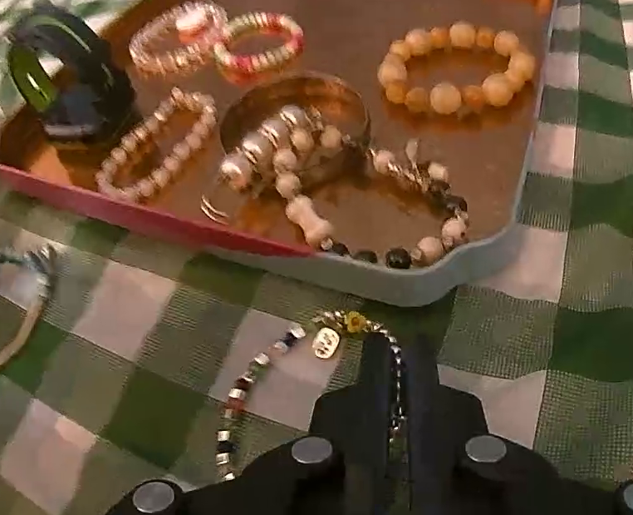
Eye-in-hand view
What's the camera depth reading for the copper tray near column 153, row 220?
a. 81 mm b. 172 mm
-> b
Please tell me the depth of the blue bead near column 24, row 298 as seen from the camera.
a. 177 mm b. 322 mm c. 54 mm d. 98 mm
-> a
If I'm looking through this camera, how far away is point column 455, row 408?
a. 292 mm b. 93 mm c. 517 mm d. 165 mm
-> b
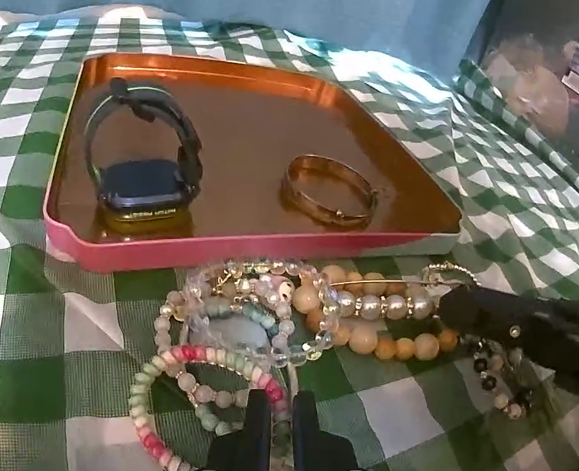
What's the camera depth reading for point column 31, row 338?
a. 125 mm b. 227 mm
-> a
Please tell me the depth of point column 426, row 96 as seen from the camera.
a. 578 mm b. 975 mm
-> a
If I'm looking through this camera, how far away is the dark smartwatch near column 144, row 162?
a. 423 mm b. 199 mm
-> b
